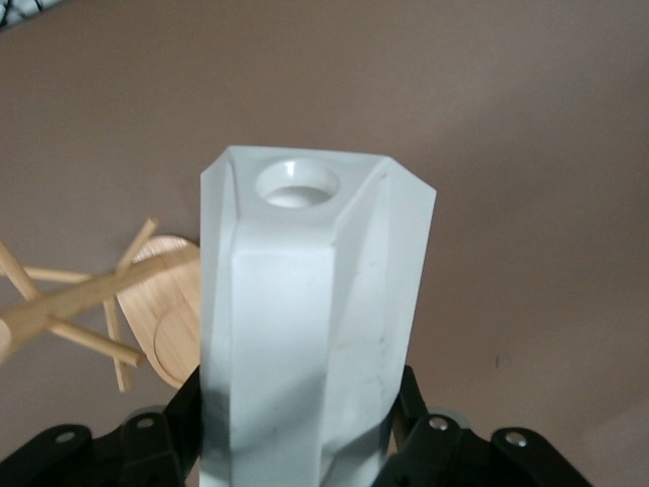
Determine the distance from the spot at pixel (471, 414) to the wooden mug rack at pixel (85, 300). Approx. 52.4 cm
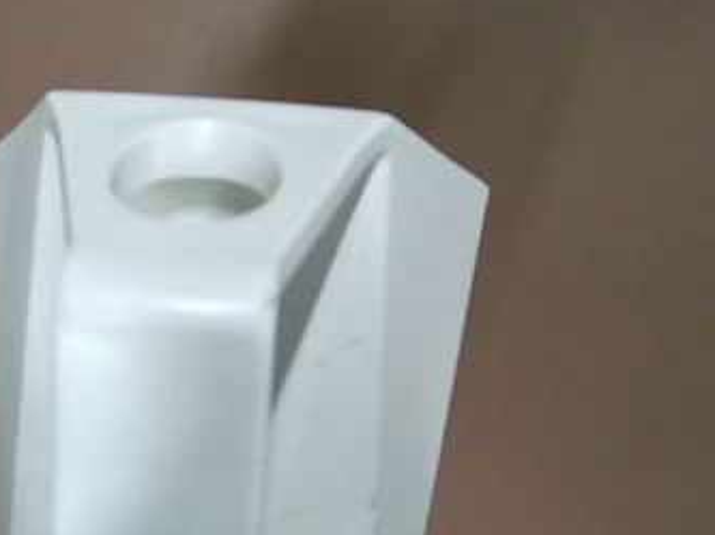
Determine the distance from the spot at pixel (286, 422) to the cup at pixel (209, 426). Approx. 2.3 cm
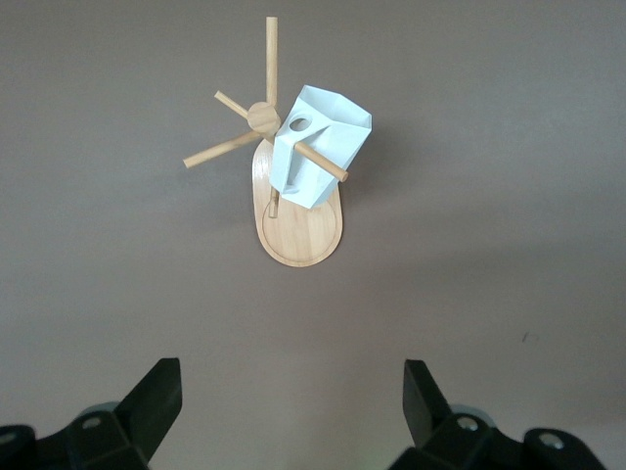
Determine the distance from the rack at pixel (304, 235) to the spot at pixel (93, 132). Approx. 37.4 cm
